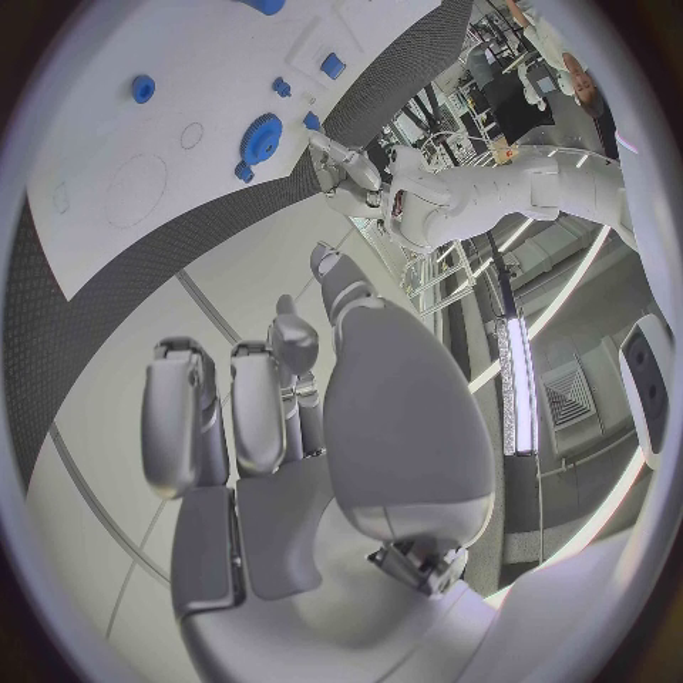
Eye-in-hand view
closer to camera: the spot at pixel (312, 236) or the spot at pixel (281, 181)? The spot at pixel (281, 181).
Would you say the spot at pixel (235, 316) or the spot at pixel (266, 191) is farther from the camera? The spot at pixel (235, 316).
Camera distance of the spot at pixel (468, 353)? 2.508 m.
How far does the camera sit from the spot at pixel (245, 325)? 0.873 m.
What depth would a depth sensor at the camera report for the spot at pixel (323, 226)? 1.234 m.
